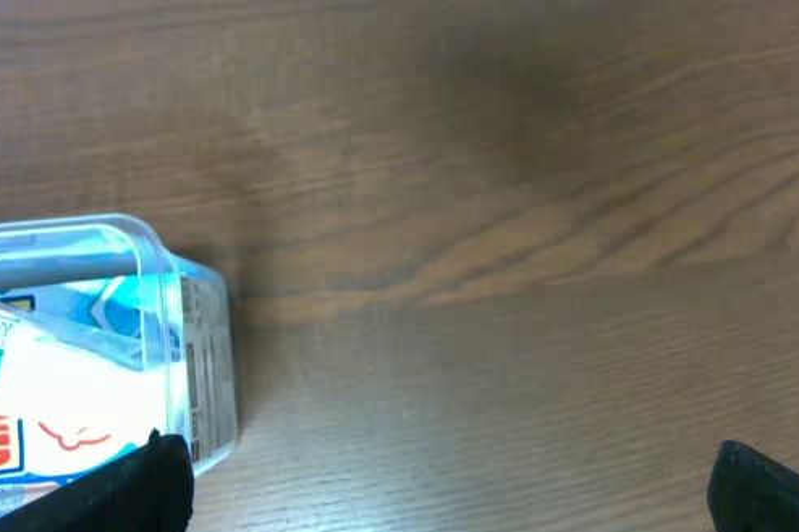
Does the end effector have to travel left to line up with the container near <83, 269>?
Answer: yep
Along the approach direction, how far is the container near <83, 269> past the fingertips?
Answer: 0.177 m
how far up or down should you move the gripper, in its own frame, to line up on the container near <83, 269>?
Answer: down by 0.032 m
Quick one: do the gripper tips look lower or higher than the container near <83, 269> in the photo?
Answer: lower
